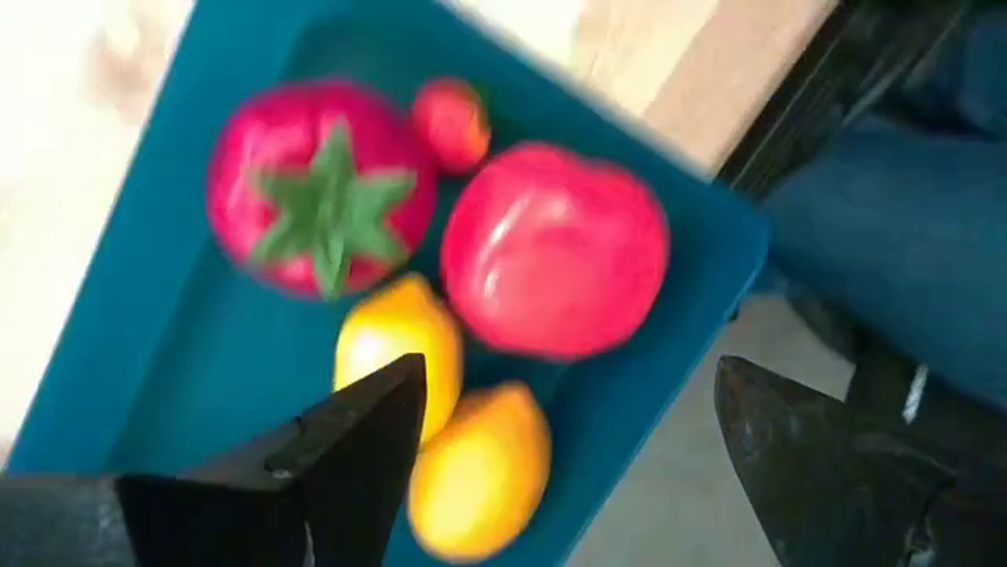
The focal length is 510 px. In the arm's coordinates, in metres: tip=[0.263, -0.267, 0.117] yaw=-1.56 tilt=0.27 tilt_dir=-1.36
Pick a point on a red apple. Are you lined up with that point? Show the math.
Red apple: at (554, 249)
Where the gripper would land: (484, 287)
Offset right in the picture: about 0.023 m
Offset up in the picture: about 0.013 m
Picture right, in the arm's axes = (cos(yaw), sin(yaw)) = (cos(-1.56), sin(-1.56)) = (0.011, -1.000)
Picture up, in the arm's axes = (-sin(yaw), cos(yaw)) = (1.000, 0.011)
Move = offset right * picture right + offset up * picture up = 0.023 * (0.011, -1.000) + 0.013 * (1.000, 0.011) = (0.013, -0.023) m
New position = tip + move = (0.263, -0.267) + (0.013, -0.023) = (0.276, -0.290) m
Distance to move = sqrt(0.013^2 + (-0.023)^2) = 0.026 m
Lined up (within 0.02 m)? 0.026 >= 0.02, so no
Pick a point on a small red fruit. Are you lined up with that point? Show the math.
Small red fruit: at (453, 122)
Where the gripper would land: (484, 287)
Offset right in the picture: about -0.005 m
Offset up in the picture: about 0.054 m
Picture right, in the arm's axes = (cos(yaw), sin(yaw)) = (cos(-1.56), sin(-1.56)) = (0.011, -1.000)
Picture up, in the arm's axes = (-sin(yaw), cos(yaw)) = (1.000, 0.011)
Move = offset right * picture right + offset up * picture up = -0.005 * (0.011, -1.000) + 0.054 * (1.000, 0.011) = (0.054, 0.006) m
New position = tip + move = (0.263, -0.267) + (0.054, 0.006) = (0.317, -0.261) m
Distance to move = sqrt(0.054^2 + 0.006^2) = 0.054 m
Lined up (within 0.02 m)? 0.054 >= 0.02, so no
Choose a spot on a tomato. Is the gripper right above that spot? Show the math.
Tomato: at (323, 186)
Where the gripper would land: (484, 287)
Offset right in the picture: about -0.049 m
Offset up in the picture: about 0.036 m
Picture right, in the arm's axes = (cos(yaw), sin(yaw)) = (cos(-1.56), sin(-1.56)) = (0.011, -1.000)
Picture up, in the arm's axes = (-sin(yaw), cos(yaw)) = (1.000, 0.011)
Move = offset right * picture right + offset up * picture up = -0.049 * (0.011, -1.000) + 0.036 * (1.000, 0.011) = (0.035, 0.049) m
New position = tip + move = (0.263, -0.267) + (0.035, 0.049) = (0.298, -0.218) m
Distance to move = sqrt(0.035^2 + 0.049^2) = 0.060 m
Lined up (within 0.02 m)? 0.060 >= 0.02, so no
